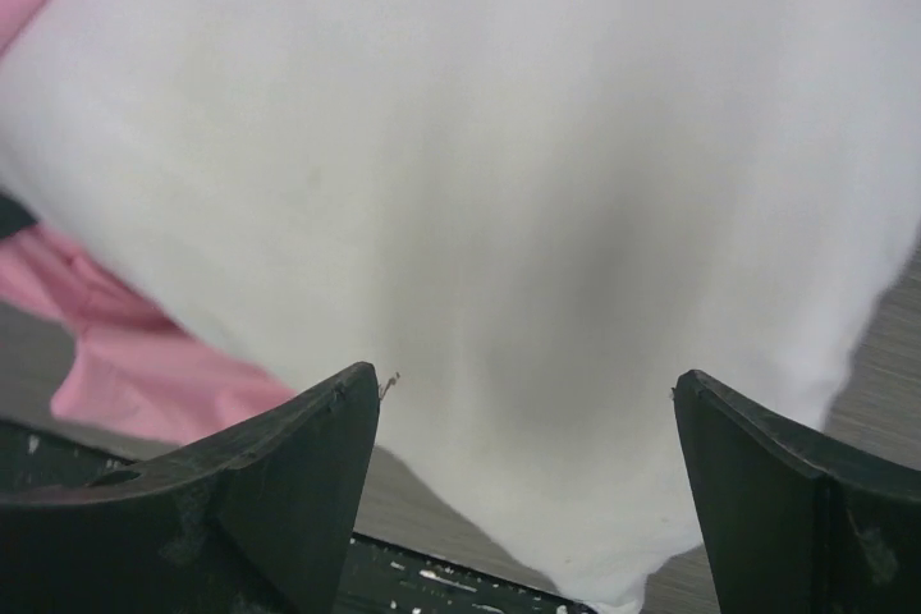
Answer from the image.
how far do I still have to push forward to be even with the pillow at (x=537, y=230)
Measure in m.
0.102 m
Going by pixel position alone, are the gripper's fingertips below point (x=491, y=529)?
no
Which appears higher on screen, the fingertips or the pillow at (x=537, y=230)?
the pillow at (x=537, y=230)
